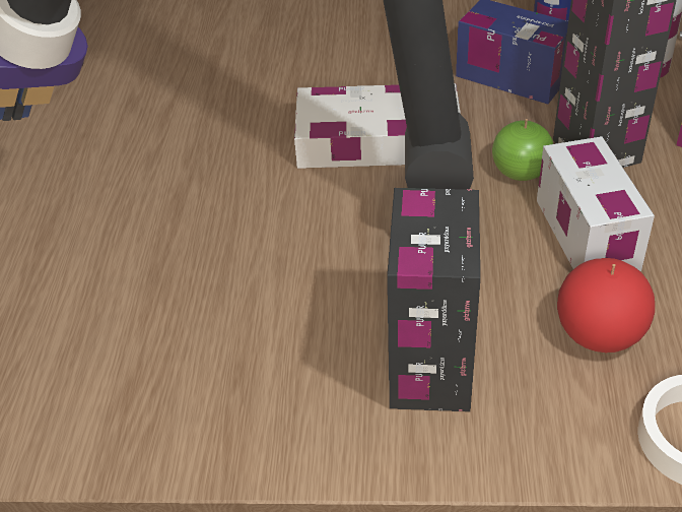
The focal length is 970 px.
Q: Camera-wise, the spot at <31, 416> or the spot at <471, 134>, which is closer?
A: The closer one is the spot at <31, 416>.
Q: What's the distance to the box at <350, 126> from the camera position, in centimetres?
A: Estimated at 102.3 cm.
Q: Could you estimate how far the spot at <608, 87> is from the camera, in centimetres?
A: 93.3 cm.
Q: For the log: distance between the box at <350, 126> and the spot at <437, 174>, in centimetres?
A: Looks like 18.5 cm.
Q: For the log: distance between the spot at <31, 416> and the spot at <608, 87>, in centimetres?
A: Looks like 60.5 cm.
